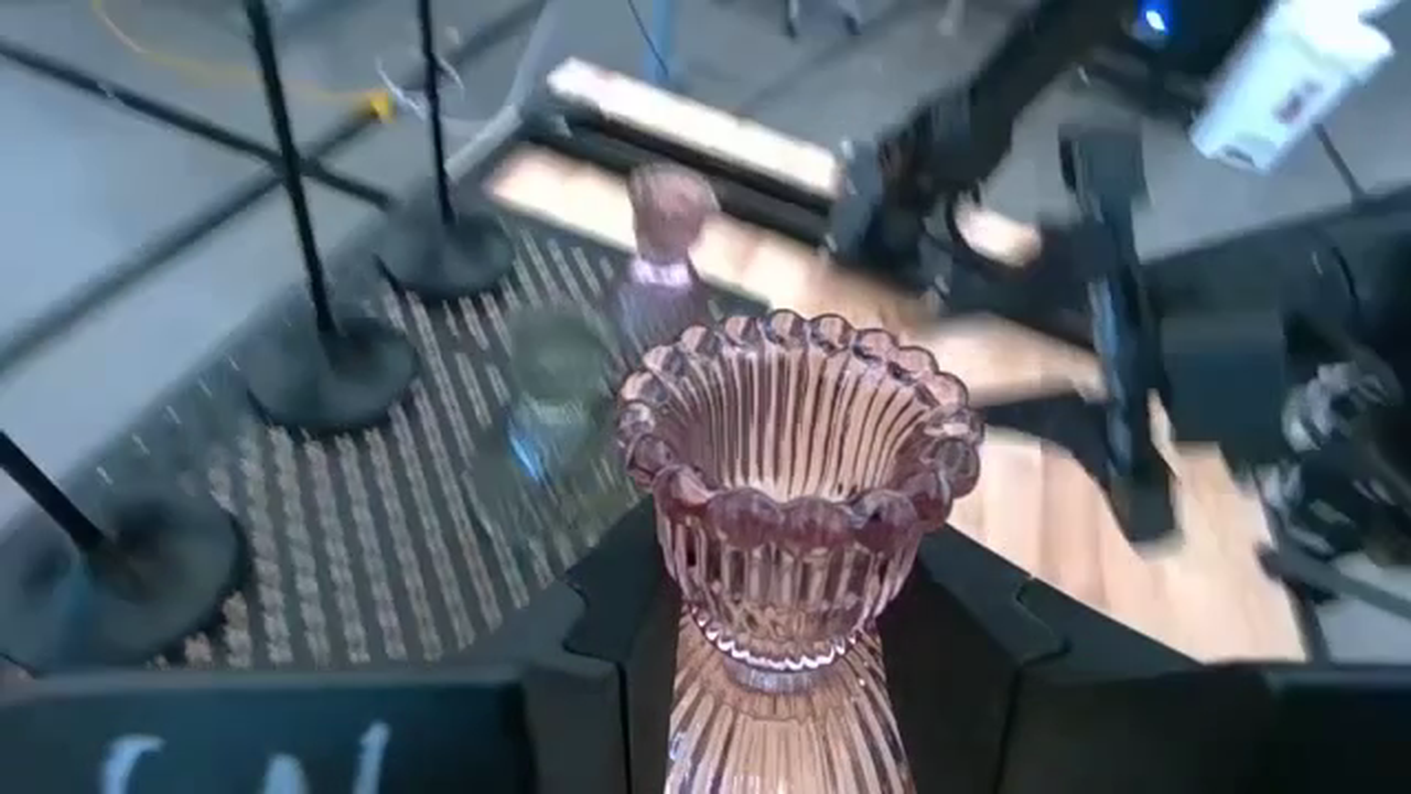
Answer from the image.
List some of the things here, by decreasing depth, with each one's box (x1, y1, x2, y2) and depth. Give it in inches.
1. white plastic box: [1191, 0, 1393, 172]; 108.7 in
2. black metal stand: [379, 0, 514, 300]; 14.0 in
3. pink glass bottle: [613, 163, 719, 360]; 12.6 in
4. black metal stand: [247, 0, 417, 434]; 11.5 in
5. patterned gray mat: [79, 212, 635, 668]; 10.4 in
6. black metal stand: [0, 432, 247, 670]; 8.9 in

